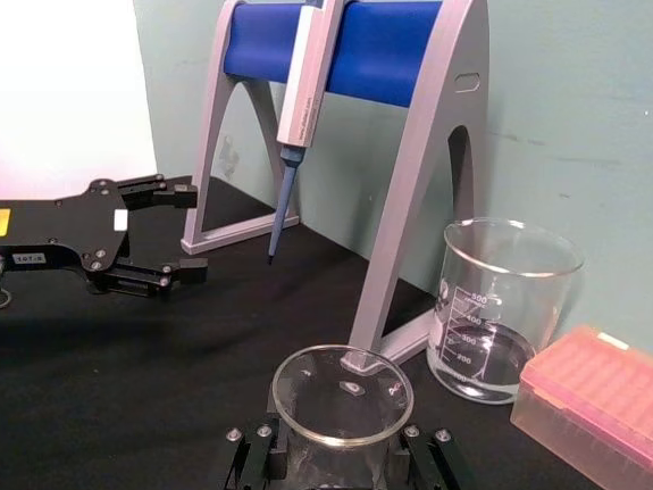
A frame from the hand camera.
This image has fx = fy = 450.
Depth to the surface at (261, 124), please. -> 0.544m
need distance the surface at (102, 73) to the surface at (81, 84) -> 0.049m
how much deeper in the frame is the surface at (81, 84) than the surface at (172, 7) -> 0.127m
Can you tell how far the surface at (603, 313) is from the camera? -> 0.348m
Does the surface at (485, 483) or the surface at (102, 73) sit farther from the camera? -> The surface at (102, 73)
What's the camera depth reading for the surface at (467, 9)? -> 0.270m
